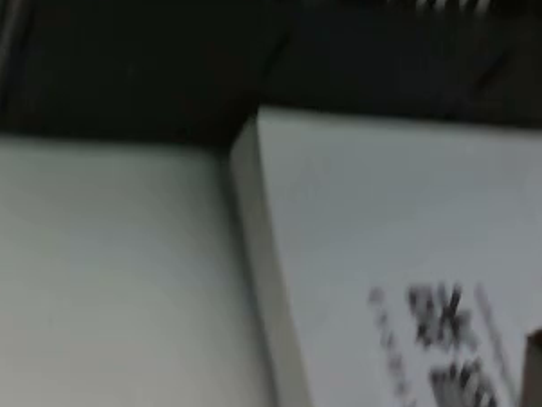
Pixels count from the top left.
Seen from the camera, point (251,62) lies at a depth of 38.1 cm.
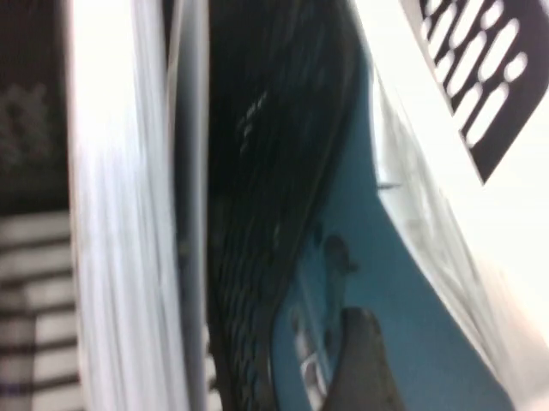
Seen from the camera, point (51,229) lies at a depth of 39.4 cm.
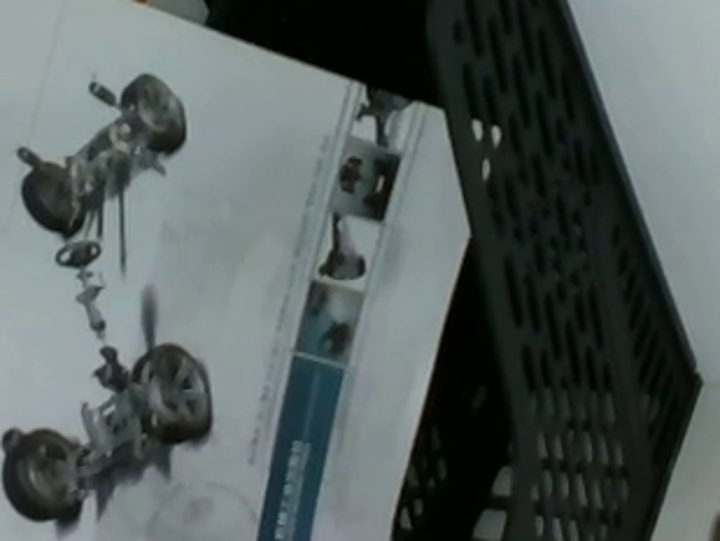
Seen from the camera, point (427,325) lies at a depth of 46.0 cm.
